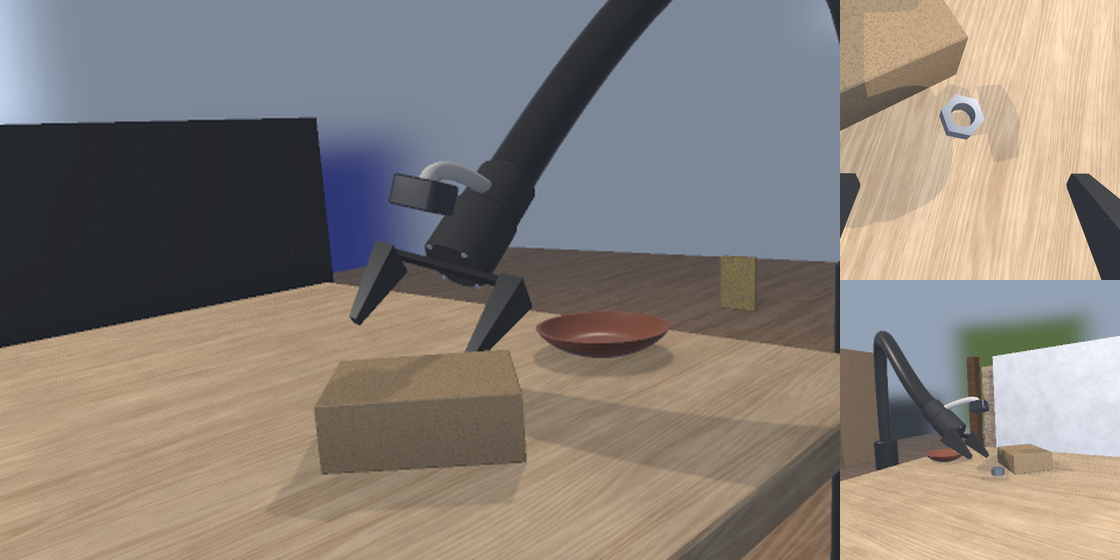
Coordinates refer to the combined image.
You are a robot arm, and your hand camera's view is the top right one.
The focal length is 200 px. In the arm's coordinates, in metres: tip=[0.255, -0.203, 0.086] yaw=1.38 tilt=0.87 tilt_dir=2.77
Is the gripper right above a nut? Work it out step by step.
Nut: pixel (966, 107)
Spot straight below the gripper: (952, 179)
Gap right in the picture ≈ 0.008 m
Gap up in the picture ≈ 0.049 m
Picture right, in the arm's axes = (cos(yaw), sin(yaw)) = (cos(1.38), sin(1.38)) = (0.190, 0.982)
Picture up, in the arm's axes = (-sin(yaw), cos(yaw)) = (-0.982, 0.190)
Move = gap right * picture right + gap up * picture up = 0.008 * (0.190, 0.982) + 0.049 * (-0.982, 0.190) = (-0.047, 0.017) m
Target = tip + move = (0.255, -0.203) + (-0.047, 0.017) = (0.208, -0.186) m
Distance to move = sqrt((-0.047)^2 + 0.017^2) = 0.050 m
Lined up (within 0.02 m)? 0.050 >= 0.02, so no
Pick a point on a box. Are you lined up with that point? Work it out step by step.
Box: pixel (858, 61)
Spot straight below the gripper: (952, 179)
Gap right in the picture ≈ -0.052 m
Gap up in the picture ≈ 0.054 m
Picture right, in the arm's axes = (cos(yaw), sin(yaw)) = (cos(1.38), sin(1.38)) = (0.190, 0.982)
Picture up, in the arm's axes = (-sin(yaw), cos(yaw)) = (-0.982, 0.190)
Move = gap right * picture right + gap up * picture up = -0.052 * (0.190, 0.982) + 0.054 * (-0.982, 0.190) = (-0.063, -0.041) m
Target = tip + move = (0.255, -0.203) + (-0.063, -0.041) = (0.192, -0.244) m
Distance to move = sqrt((-0.063)^2 + (-0.041)^2) = 0.075 m
Lined up (within 0.02 m)? 0.075 >= 0.02, so no
